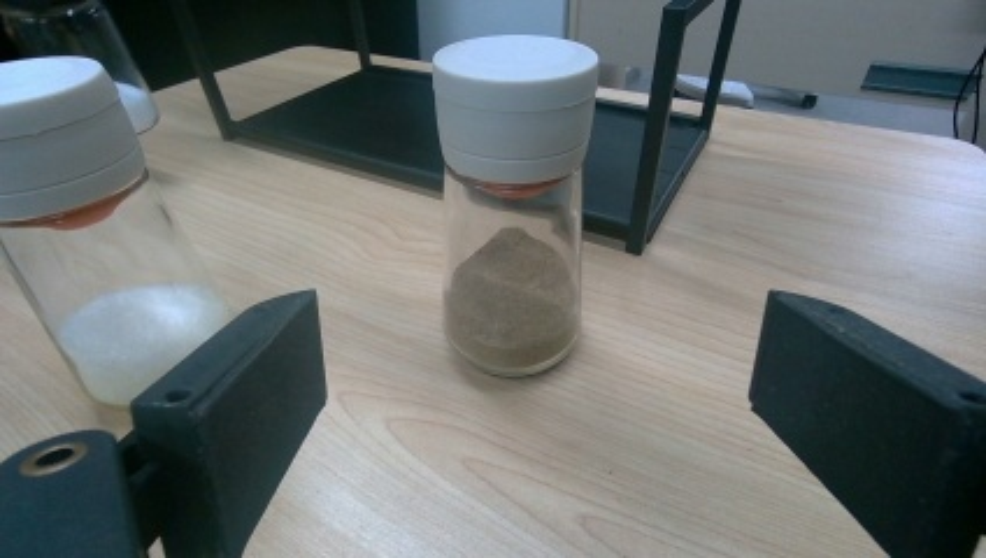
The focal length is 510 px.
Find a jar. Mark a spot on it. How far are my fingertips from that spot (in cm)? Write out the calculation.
Where the fingertips would meet: at (532, 309), depth ≈ 11.2 cm
Jar: at (515, 80), depth ≈ 16.6 cm
Forward = object depth − fingertip depth = 16.6 − 11.2 = 5.4 cm
Right of the fingertips ≈ -0.1 cm
Down from the fingertips ≈ -7.2 cm
Total distance = √(forward² + right² + down²) = √(5.4² + (-0.1)² + (-7.2)²) = 9.0 cm
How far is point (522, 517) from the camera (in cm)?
19.3
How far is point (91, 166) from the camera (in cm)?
17.2
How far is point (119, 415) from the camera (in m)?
0.23
